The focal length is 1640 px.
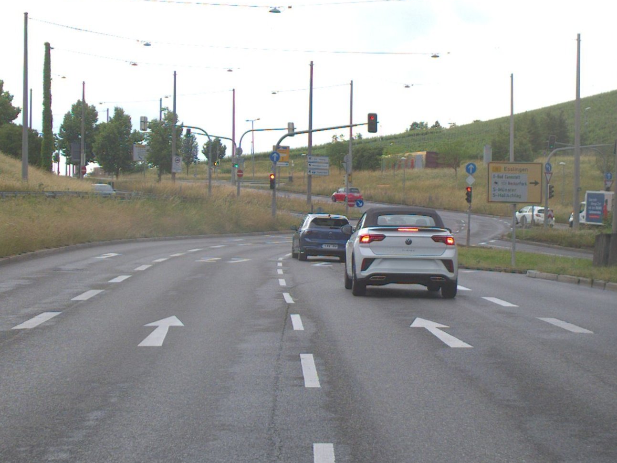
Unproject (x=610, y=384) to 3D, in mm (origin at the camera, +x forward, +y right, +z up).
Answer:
(13388, 2453, -1236)

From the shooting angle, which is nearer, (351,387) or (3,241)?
(351,387)

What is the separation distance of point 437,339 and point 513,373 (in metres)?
3.52

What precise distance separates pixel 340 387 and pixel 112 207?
50946mm

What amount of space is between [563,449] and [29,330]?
988cm

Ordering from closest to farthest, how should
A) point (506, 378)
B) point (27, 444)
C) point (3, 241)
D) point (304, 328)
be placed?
1. point (27, 444)
2. point (506, 378)
3. point (304, 328)
4. point (3, 241)

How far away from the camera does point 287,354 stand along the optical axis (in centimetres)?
1569

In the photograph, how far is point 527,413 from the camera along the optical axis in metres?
11.5

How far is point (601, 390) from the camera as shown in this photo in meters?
12.8

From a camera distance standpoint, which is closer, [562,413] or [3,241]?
[562,413]

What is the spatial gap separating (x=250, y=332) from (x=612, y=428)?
7.90 metres

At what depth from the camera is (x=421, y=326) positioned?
19.4 m

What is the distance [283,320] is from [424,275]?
23.0 feet

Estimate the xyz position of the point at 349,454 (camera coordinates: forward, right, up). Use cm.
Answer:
(962, 24, -130)

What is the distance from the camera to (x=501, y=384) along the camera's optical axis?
13367 millimetres

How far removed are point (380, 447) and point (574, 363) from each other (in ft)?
18.7

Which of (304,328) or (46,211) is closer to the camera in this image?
(304,328)

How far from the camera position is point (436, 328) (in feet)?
62.6

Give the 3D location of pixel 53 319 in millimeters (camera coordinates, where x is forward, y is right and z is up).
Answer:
(20138, -3150, -1074)

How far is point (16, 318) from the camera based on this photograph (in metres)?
20.0

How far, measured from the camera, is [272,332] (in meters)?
18.2

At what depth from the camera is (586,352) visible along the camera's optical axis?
1636cm

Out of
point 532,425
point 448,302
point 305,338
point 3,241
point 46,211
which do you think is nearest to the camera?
point 532,425
